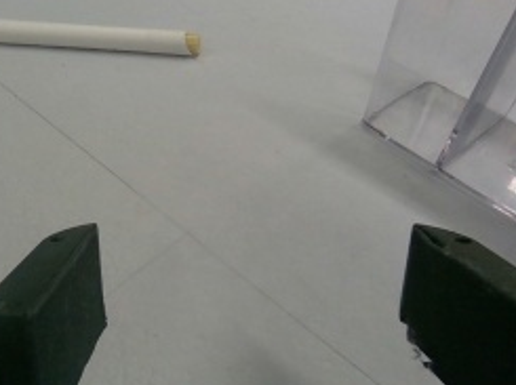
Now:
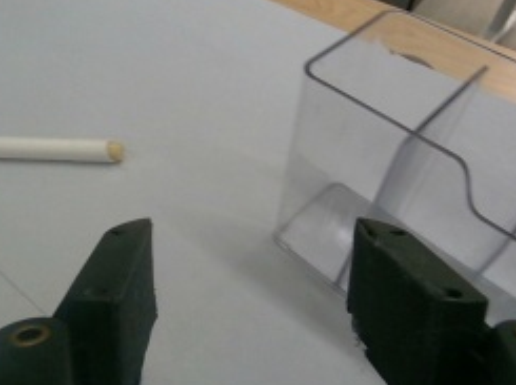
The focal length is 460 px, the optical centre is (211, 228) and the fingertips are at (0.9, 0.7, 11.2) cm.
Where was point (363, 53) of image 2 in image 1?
out of view
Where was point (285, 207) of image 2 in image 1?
[374, 101]
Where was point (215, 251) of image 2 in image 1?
[299, 133]
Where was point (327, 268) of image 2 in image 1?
[424, 151]
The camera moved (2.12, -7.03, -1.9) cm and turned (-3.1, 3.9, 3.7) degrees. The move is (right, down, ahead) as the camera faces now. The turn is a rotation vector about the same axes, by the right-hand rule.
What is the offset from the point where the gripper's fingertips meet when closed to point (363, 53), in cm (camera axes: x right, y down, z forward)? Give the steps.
Same point in image 1: out of view, so can't triangulate
Estimated depth: about 18.6 cm
Right of the camera = (x - centre x) * depth / focal length = (363 - 211) * 18.6 / 460 = 6.1 cm
Down from the camera = (y - centre y) * depth / focal length = (53 - 228) * 18.6 / 460 = -7.1 cm
From the fingertips = (right, down, depth) - fingertips = (6.1, -7.1, 18.6) - (0.9, 0.7, 11.2) = (5.2, -7.8, 7.4) cm
Would closing now pinch that exact spot? no
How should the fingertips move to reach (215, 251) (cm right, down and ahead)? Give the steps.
Same point in image 1: (299, 133)
Lens distortion: small
Without the rotation = (299, 133) rotated by (3.1, -3.9, -3.7) degrees = (261, 103)
Shift in y = 103 - 251 = -148 px
Pixels from centre = 103 - 228 = -125 px
Depth = (focal length * move down - pixels from centre * move ahead) / shift = (460 * (-7.03) - (-125) * (-1.9)) / (-148) = (-3233.8 - 237.5) / (-148) = -3471.3 / (-148) = 23.5 cm
Right of the camera = (x - centre x) * depth / focal length = (215 - 211) * 23.5 / 460 = 0.2 cm
Down from the camera = (y - centre y) * depth / focal length = (251 - 228) * 23.5 / 460 = 1.2 cm
From the fingertips = (right, down, depth) - fingertips = (0.2, 1.2, 23.5) - (0.9, 0.7, 11.2) = (-0.7, 0.5, 12.3) cm
Would closing now pinch that exact spot? no
